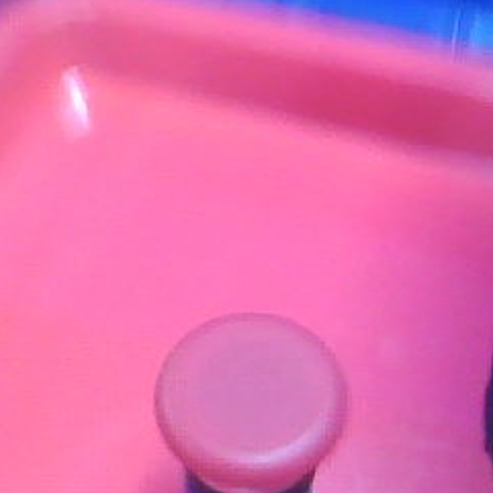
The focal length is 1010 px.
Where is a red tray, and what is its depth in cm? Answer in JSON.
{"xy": [136, 160], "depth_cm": 34.2}
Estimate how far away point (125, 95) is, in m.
0.364
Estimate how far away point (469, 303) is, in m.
0.301
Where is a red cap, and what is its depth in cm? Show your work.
Position in the image: (248, 389)
Endpoints: (186, 466), (316, 336)
Apparent span = √((316 - 186)² + (466 - 336)²) = 184 px
Real span ≈ 3.6 cm
Depth = focal length × real span / apparent span = 1010 × 3.6 / 184 = 19.8 cm
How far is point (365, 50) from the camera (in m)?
0.338
